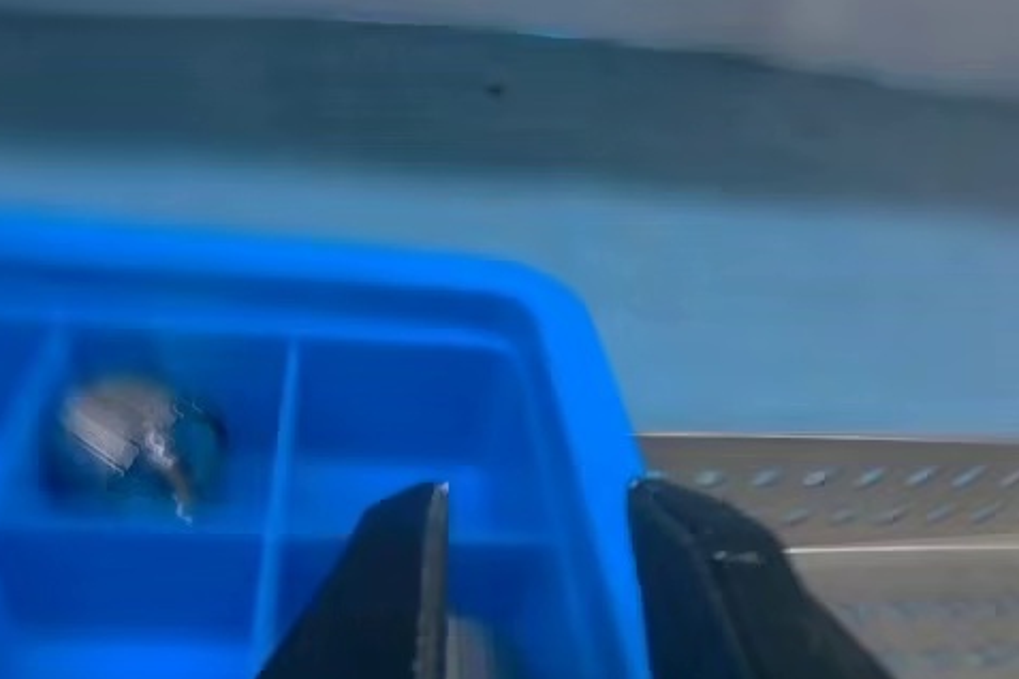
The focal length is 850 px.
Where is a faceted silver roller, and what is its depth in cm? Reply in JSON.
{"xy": [129, 436], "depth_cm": 17.8}
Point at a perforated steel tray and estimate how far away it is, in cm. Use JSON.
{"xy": [973, 560], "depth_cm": 24.5}
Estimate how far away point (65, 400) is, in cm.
18.3
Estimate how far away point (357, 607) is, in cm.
7.3
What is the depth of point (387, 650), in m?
0.07
